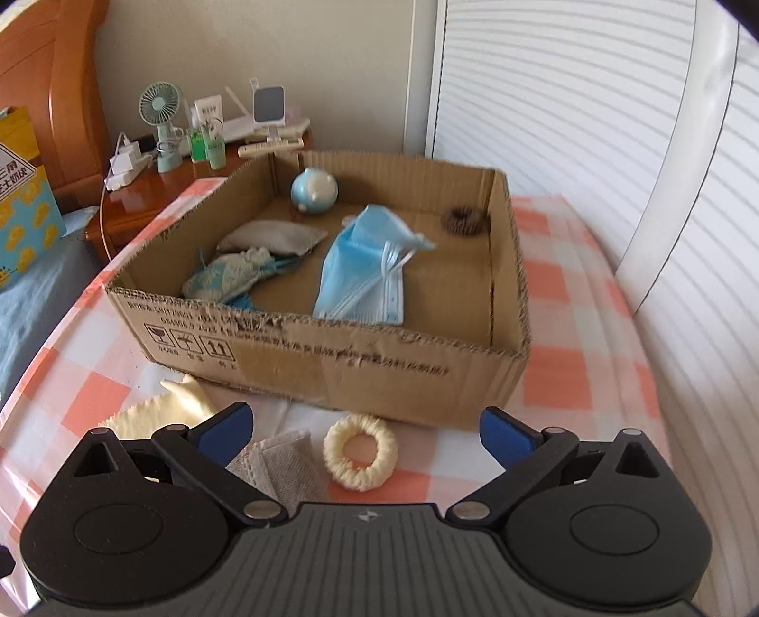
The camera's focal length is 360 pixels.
camera-nearest of the small green fan and the cream scrunchie located at column 362, row 481: cream scrunchie
the cream scrunchie located at column 362, row 481 width estimate (mm): 41
